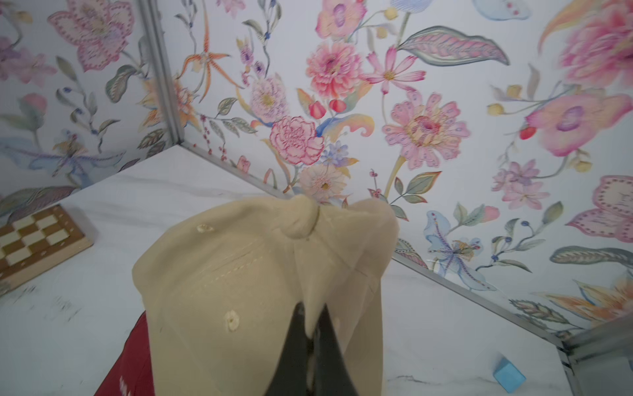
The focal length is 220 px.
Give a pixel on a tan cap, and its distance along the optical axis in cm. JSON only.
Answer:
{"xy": [240, 274], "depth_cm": 11.4}

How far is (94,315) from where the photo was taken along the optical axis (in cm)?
36.6

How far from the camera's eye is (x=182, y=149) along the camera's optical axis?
0.717 metres

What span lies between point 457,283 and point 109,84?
99.8 cm

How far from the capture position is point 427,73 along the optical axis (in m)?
0.395

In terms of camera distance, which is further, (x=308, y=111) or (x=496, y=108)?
(x=308, y=111)

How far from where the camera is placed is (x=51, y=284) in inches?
15.22

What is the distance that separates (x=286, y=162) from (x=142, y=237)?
0.373 metres

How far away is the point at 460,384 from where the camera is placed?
1.287 feet

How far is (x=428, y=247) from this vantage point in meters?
0.570

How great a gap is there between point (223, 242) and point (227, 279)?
0.76 inches

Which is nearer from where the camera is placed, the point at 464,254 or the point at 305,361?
the point at 305,361

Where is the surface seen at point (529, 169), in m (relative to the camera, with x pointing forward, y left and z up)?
(0.396, -0.396, 0.034)

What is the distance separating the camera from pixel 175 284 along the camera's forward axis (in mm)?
124

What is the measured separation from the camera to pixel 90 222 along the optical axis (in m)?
0.481

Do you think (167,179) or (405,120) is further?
(167,179)

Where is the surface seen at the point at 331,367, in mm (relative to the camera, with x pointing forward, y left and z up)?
(62, -6, -46)

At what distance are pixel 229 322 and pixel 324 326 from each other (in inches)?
2.11
